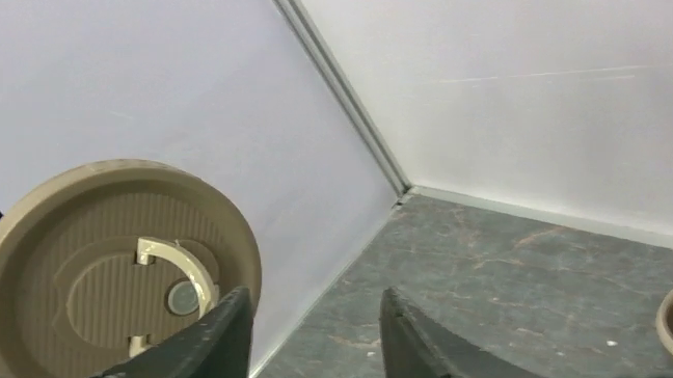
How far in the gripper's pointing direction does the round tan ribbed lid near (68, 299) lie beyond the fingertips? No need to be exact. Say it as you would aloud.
one centimetre
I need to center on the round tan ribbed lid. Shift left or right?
left
